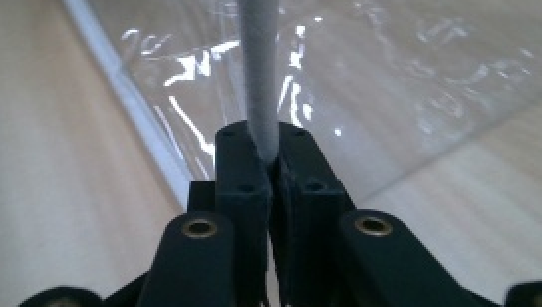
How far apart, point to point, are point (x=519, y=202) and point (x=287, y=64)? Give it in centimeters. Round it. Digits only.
12
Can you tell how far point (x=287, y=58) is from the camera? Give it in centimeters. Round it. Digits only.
22
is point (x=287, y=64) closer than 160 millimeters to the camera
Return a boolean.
False
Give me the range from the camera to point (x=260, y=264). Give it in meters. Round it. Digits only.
0.08
